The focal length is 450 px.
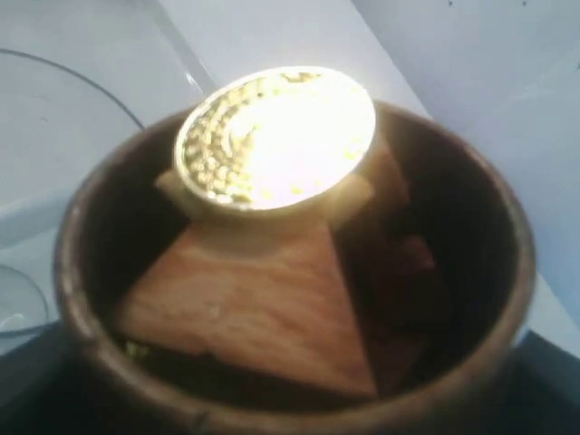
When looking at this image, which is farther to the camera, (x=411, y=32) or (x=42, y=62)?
(x=411, y=32)

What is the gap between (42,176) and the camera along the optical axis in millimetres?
292

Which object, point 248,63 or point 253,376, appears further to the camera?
point 248,63

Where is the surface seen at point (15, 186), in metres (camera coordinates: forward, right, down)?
(0.281, -0.170, -0.007)

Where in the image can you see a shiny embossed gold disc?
(276, 137)

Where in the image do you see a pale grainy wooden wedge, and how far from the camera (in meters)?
[255,307], 0.069 meters

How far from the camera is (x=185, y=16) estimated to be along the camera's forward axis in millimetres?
455

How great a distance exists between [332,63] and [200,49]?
0.630 feet

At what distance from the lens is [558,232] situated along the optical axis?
578mm

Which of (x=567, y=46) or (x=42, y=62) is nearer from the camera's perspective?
(x=42, y=62)

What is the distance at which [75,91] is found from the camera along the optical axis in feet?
1.108

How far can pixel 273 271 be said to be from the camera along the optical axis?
0.072 metres

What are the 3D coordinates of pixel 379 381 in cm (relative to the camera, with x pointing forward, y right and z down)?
(6.9, 1.4, 2.8)

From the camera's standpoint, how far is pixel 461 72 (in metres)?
0.618

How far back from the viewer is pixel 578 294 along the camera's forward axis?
579 millimetres

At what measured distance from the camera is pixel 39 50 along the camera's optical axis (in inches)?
13.33

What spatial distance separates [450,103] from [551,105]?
12.6 centimetres

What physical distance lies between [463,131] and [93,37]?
1.590 ft

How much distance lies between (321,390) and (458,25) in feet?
2.110
